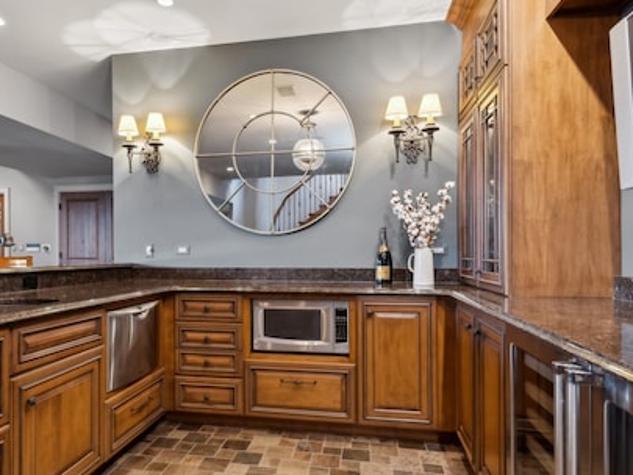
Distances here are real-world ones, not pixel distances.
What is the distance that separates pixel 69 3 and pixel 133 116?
0.91 m

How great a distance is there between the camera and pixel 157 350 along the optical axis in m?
2.79

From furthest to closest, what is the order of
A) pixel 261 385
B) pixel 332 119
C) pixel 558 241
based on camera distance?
pixel 332 119 → pixel 261 385 → pixel 558 241

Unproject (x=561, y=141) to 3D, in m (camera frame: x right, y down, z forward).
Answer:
(1.07, -0.42, 2.21)

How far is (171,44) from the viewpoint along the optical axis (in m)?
3.55

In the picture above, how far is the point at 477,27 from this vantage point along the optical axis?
2.91 metres

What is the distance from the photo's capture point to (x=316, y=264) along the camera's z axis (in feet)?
11.3

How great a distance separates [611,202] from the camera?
2.18 meters

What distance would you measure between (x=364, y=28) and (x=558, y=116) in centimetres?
175

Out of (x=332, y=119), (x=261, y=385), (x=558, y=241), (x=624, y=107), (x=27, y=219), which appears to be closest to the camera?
(x=624, y=107)

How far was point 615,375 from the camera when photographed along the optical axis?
0.99 metres

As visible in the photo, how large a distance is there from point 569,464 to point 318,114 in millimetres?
2815

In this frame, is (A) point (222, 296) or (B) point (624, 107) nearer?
(B) point (624, 107)

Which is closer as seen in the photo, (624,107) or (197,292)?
(624,107)

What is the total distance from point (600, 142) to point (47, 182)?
7.16 metres

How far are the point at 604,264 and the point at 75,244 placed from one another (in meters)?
6.78

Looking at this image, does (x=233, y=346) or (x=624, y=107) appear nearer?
(x=624, y=107)

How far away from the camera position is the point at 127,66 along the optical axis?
3.67 metres

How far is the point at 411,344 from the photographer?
271cm

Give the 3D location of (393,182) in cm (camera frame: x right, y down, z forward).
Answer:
(53, -39, 341)

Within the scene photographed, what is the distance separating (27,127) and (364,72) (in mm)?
3223

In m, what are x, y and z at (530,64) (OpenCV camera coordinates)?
(0.94, -0.77, 2.23)

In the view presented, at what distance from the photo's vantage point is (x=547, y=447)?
4.31ft
